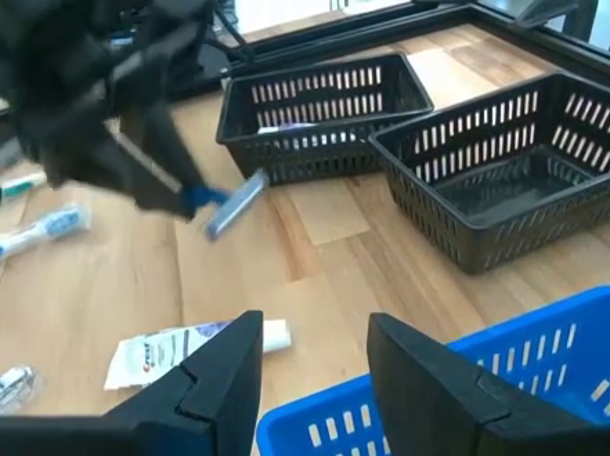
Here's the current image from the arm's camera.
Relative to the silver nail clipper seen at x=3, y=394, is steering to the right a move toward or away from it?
Away from.

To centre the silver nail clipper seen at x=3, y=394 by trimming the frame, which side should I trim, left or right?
Right.

